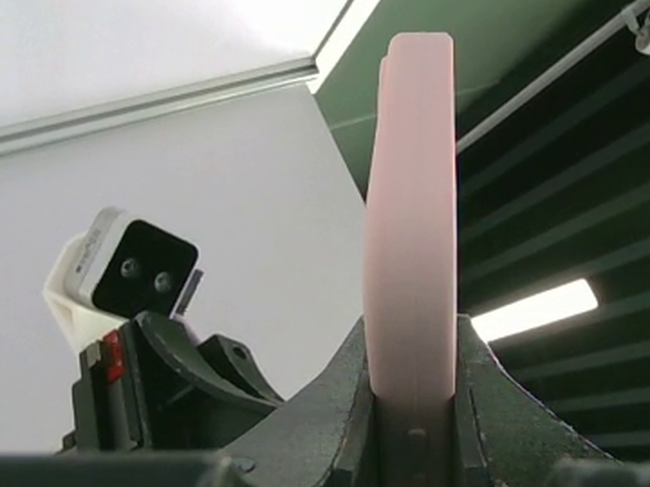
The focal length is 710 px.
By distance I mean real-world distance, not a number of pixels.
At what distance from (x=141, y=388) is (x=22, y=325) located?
70.5cm

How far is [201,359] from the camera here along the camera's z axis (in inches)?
10.94

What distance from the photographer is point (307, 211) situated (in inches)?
40.74

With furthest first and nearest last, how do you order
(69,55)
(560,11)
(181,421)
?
1. (560,11)
2. (69,55)
3. (181,421)

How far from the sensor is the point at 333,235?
1032 mm

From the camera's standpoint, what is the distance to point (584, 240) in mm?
2934

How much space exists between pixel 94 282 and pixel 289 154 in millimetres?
768

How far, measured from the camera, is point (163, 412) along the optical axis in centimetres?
26.5

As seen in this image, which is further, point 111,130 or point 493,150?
point 493,150

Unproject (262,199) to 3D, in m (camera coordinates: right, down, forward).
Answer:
(-0.086, -0.063, 1.023)

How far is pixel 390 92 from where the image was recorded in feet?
0.353

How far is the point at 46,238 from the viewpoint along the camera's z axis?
934 millimetres

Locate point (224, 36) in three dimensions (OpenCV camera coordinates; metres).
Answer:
(-0.129, -0.270, 0.950)

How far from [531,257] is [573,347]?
45.7 centimetres

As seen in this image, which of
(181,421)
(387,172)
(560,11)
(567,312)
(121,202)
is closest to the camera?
(387,172)

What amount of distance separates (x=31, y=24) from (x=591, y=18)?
7.920ft

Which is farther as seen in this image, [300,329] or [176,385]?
[300,329]

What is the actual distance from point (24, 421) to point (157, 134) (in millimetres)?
401

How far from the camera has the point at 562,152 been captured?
2918mm

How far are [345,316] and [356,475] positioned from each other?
3.024 feet

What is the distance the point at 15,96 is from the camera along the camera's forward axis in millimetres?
880

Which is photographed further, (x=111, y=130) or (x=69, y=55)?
(x=111, y=130)

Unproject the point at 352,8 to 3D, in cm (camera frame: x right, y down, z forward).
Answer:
(4.0, -33.0, 99.4)
